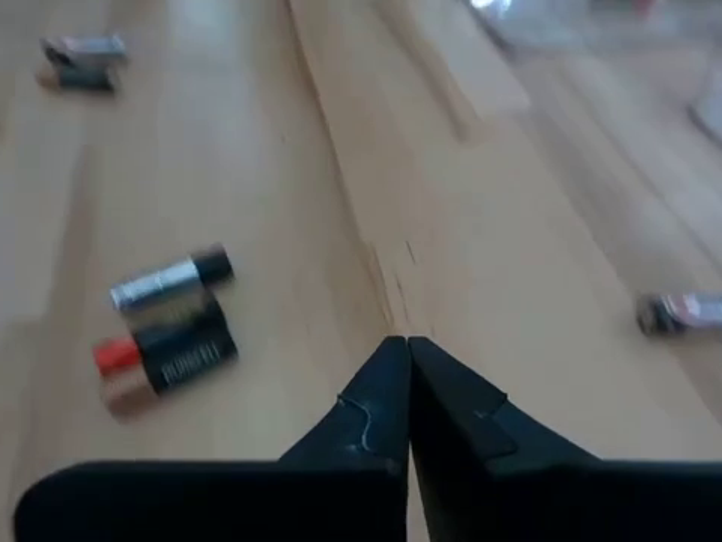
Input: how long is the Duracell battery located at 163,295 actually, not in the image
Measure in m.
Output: 0.048 m
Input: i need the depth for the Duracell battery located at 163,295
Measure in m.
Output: 0.201 m
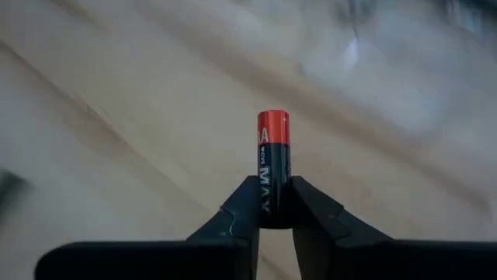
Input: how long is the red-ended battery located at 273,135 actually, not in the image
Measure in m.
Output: 0.047 m
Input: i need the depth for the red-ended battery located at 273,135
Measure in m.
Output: 0.103 m
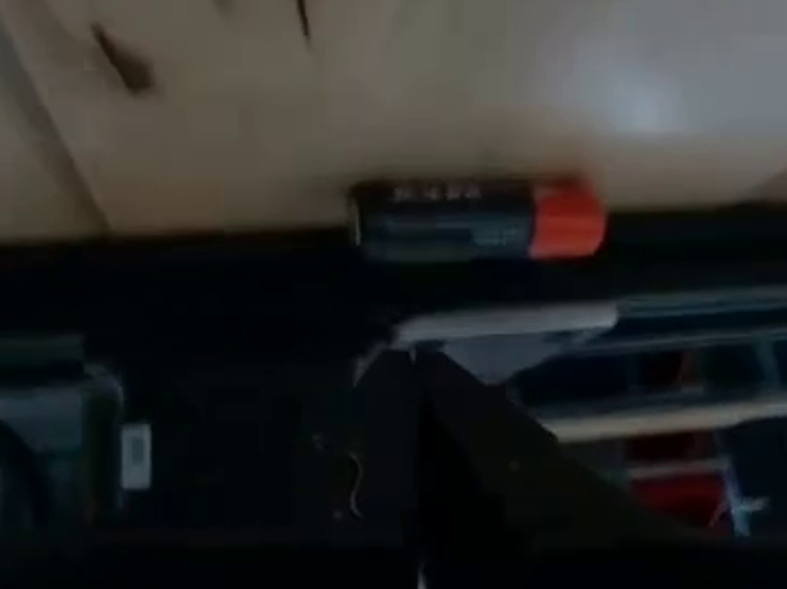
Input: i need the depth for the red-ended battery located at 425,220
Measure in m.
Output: 0.134 m
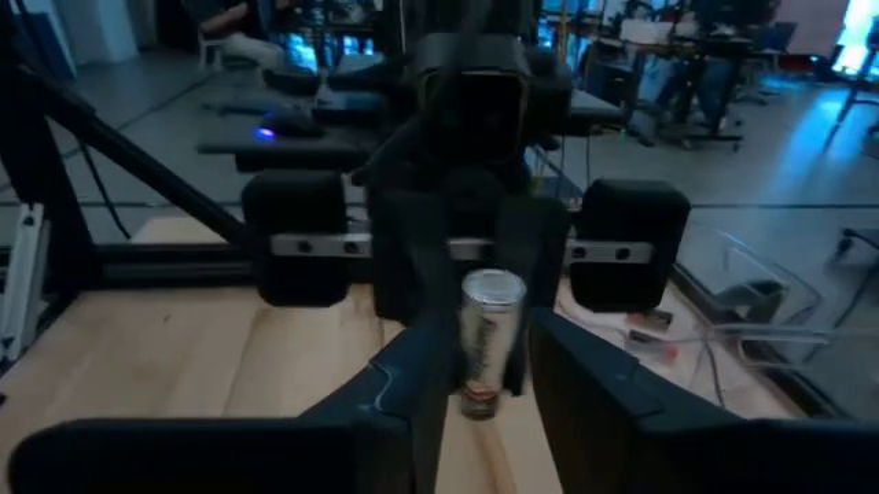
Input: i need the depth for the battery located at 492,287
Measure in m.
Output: 0.111 m
